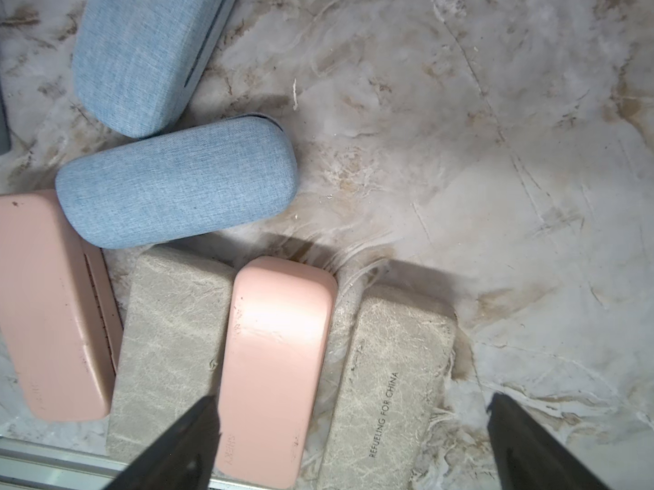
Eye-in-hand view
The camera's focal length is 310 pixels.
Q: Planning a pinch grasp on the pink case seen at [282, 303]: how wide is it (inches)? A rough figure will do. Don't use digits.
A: three inches
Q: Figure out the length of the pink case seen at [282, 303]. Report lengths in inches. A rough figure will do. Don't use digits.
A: six inches
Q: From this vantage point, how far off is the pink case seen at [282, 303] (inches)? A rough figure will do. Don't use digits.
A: eight inches
